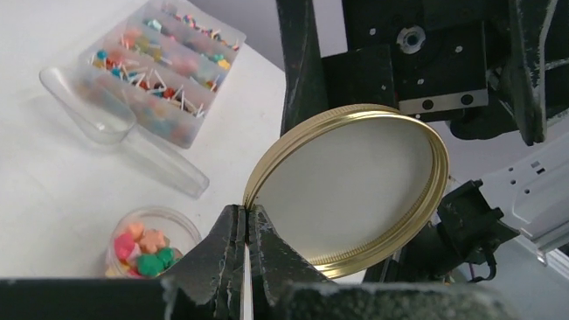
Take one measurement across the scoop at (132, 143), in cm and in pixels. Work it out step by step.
True span ≈ 23.1 cm
Edges: (47, 67), (191, 196)
Span in pixels = √((191 − 47)² + (196 − 67)²) = 193 px
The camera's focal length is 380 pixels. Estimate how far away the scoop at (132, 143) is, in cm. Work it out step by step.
Distance = focal length × true span / span in pixels = 380 × 23.1 / 193 = 45.5 cm
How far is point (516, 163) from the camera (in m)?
0.46
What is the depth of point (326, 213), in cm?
16.4
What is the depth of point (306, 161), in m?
0.15
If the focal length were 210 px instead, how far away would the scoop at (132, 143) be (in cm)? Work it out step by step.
Distance = focal length × true span / span in pixels = 210 × 23.1 / 193 = 25.1 cm
